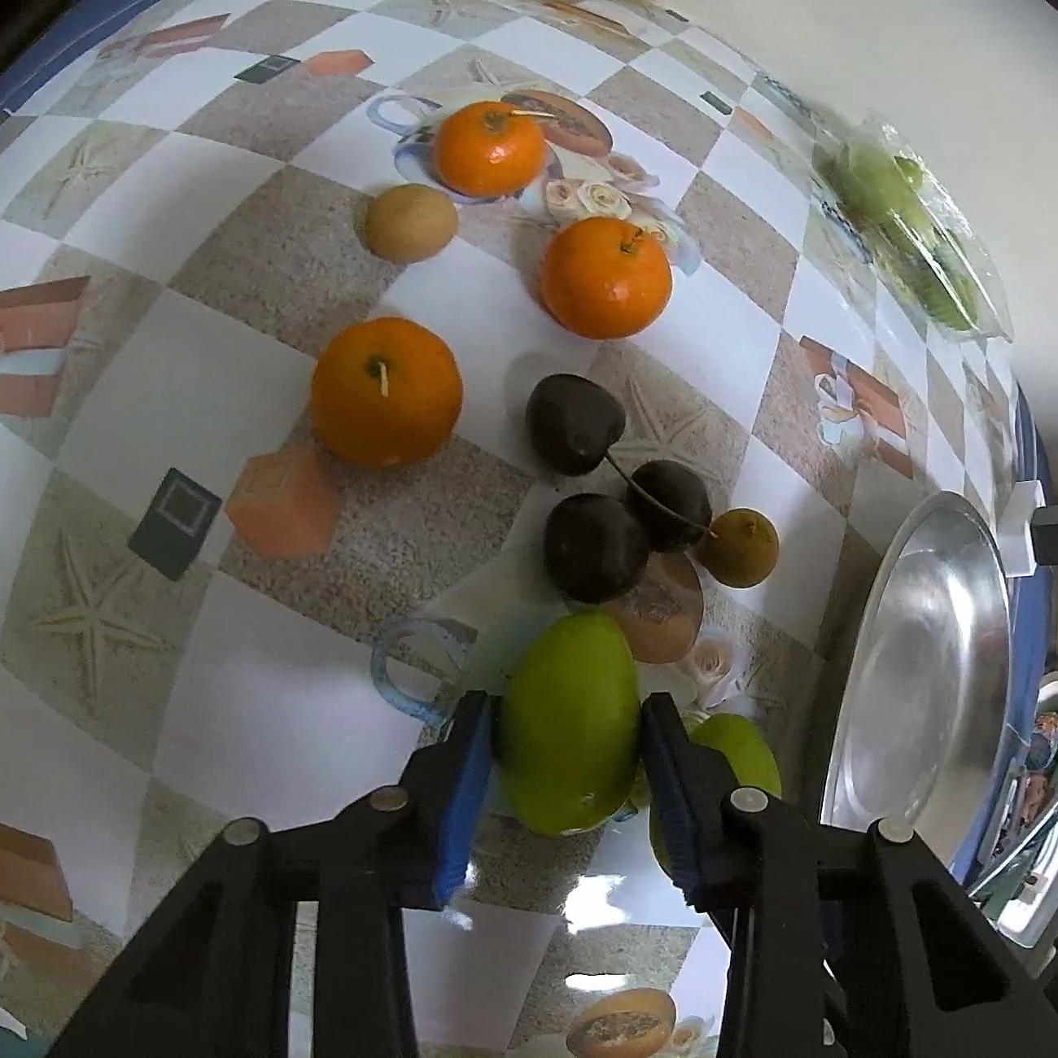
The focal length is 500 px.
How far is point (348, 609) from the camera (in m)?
0.118
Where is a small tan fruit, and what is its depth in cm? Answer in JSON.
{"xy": [411, 222], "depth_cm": 10.8}
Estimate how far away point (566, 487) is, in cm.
14.4
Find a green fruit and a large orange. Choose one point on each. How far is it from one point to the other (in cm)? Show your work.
Green fruit: pixel (569, 718), depth ≈ 10.6 cm
Large orange: pixel (388, 387), depth ≈ 9.7 cm
Gap in the image plane ≈ 8.1 cm
Depth gap = 10.6 - 9.7 = 0.9 cm
Straight-line distance = sqrt(gap in the image plane^2 + depth gap^2) = sqrt(8.1^2 + 0.9^2) = 8.1 cm
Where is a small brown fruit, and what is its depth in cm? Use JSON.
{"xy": [741, 548], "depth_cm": 14.6}
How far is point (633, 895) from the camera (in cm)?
14.8
